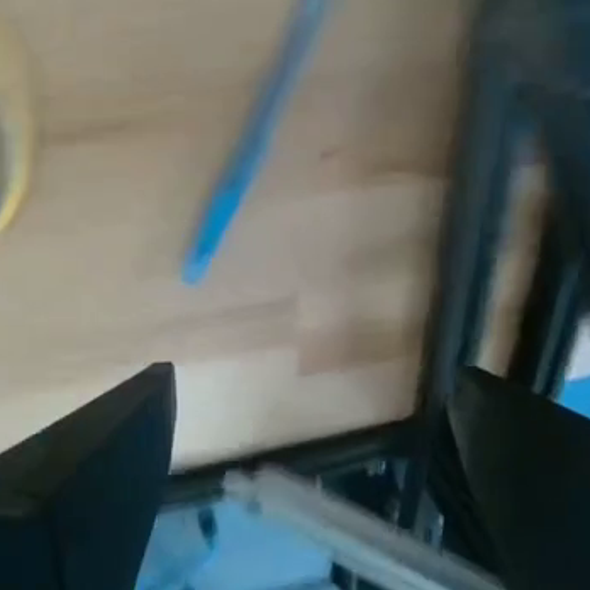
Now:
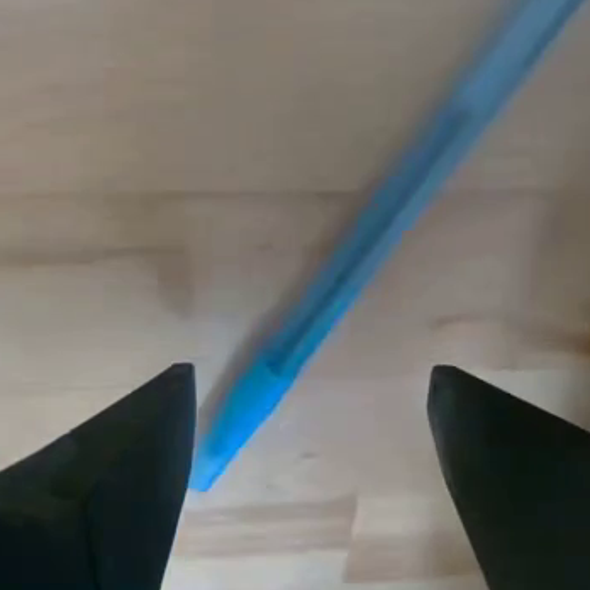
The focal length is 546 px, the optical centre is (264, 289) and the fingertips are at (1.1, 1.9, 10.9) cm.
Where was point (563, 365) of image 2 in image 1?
[402, 182]
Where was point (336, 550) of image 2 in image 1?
[289, 345]
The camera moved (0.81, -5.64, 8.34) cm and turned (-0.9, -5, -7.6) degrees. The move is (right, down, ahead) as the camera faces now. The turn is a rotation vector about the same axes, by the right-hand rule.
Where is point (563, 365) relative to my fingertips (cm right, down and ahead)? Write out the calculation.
In image 1: (402, 182)
Lens distortion: small
Corrected for the turn = (402, 182) rotated by (0.9, 5, 7.6) degrees = (468, 193)
Disparity in y = 193 - 365 = -172 px
Pixels from centre = 193 - 289 = -96 px
Depth = (focal length · move down - pixels from centre · move ahead) / disparity = (546 · (-5.64) - (-96) · 8.34) / (-172) = (-3079.44 - (-800.64)) / (-172) = -2278.8 / (-172) = 13.2 cm
Right of the camera = (x - centre x) · depth / focal length = (563 - 264) · 13.2 / 546 = 7.2 cm
Down from the camera = (y - centre y) · depth / focal length = (365 - 289) · 13.2 / 546 = 1.8 cm
Offset = (right, down, depth) - fingertips = (7.2, 1.8, 13.2) - (1.1, 1.9, 10.9) = (6.1, -0.1, 2.3) cm
Between the fingers? no
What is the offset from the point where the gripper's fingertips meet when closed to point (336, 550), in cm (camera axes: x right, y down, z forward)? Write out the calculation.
In image 1: (289, 345)
Lens distortion: small
Corrected for the turn = (289, 345) rotated by (0.9, 5, 7.6) degrees = (330, 343)
Disparity in y = 343 - 550 = -207 px
Pixels from centre = 343 - 289 = 54 px
Depth = (focal length · move down - pixels from centre · move ahead) / disparity = (546 · (-5.64) - 54 · 8.34) / (-207) = (-3079.44 - 450.36) / (-207) = -3529.8 / (-207) = 17.1 cm
Right of the camera = (x - centre x) · depth / focal length = (336 - 264) · 17.1 / 546 = 2.3 cm
Down from the camera = (y - centre y) · depth / focal length = (550 - 289) · 17.1 / 546 = 8.2 cm
Offset = (right, down, depth) - fingertips = (2.3, 8.2, 17.1) - (1.1, 1.9, 10.9) = (1.2, 6.3, 6.2) cm
Between the fingers? no
